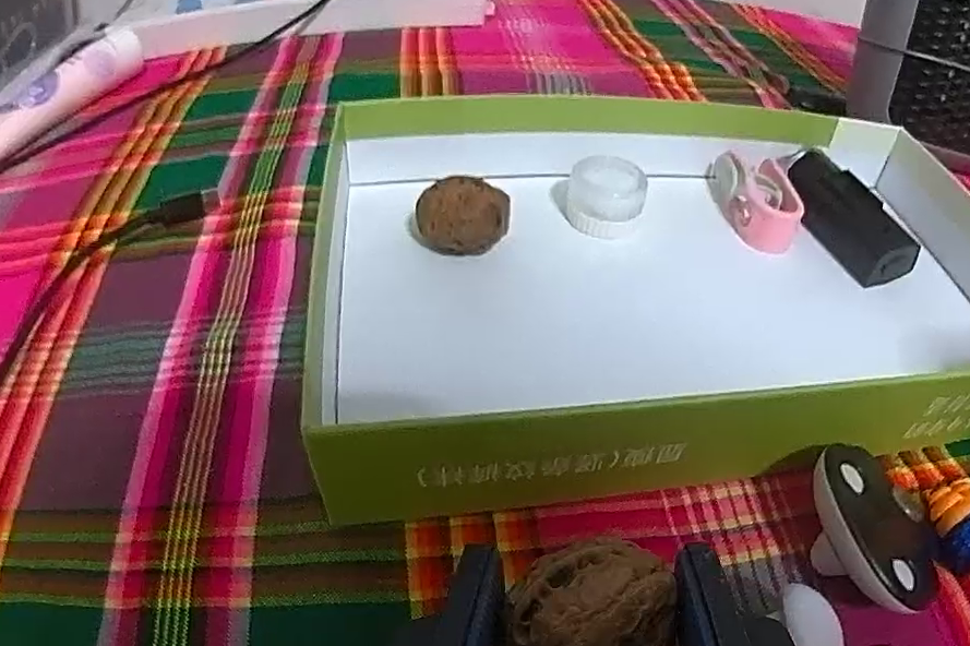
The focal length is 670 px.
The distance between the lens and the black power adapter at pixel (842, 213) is 24 centimetres.
